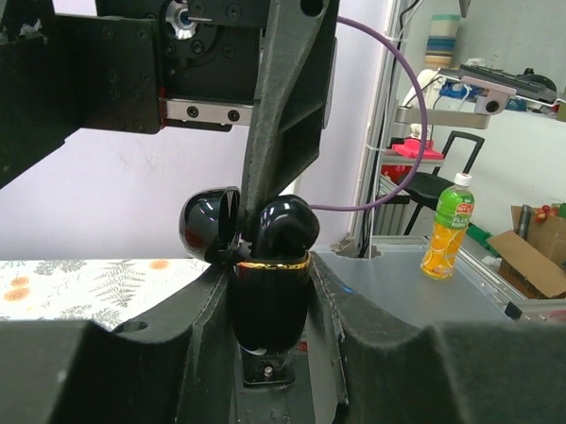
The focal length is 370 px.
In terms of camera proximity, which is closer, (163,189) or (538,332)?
(538,332)

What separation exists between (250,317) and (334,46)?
0.369ft

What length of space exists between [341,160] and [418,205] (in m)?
1.270

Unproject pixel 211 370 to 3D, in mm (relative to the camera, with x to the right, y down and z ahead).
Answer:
(-15, 32, 75)

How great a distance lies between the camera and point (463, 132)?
80.10 inches

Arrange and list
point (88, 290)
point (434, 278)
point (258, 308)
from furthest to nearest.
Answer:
1. point (434, 278)
2. point (88, 290)
3. point (258, 308)

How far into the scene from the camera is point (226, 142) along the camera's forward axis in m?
0.730

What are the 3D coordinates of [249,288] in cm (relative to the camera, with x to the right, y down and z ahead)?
(-1.0, 2.3, 11.0)

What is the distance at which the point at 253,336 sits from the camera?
0.374 ft

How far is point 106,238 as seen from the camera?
2.502 ft

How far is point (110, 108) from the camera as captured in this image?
172 millimetres

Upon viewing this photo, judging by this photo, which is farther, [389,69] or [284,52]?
[389,69]

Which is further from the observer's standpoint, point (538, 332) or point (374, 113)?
point (374, 113)

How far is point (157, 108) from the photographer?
0.564ft

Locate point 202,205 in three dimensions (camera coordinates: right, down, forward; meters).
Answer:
(-0.023, -0.002, 0.105)

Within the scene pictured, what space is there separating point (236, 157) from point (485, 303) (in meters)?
0.560

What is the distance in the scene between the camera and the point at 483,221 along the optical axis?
2.678 metres

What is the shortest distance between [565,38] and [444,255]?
2.513m

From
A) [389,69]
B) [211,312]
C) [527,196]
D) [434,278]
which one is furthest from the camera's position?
[527,196]

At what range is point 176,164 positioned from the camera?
729mm

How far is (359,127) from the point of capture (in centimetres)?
76.7

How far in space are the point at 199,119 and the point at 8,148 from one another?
0.264ft

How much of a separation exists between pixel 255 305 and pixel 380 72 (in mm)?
699
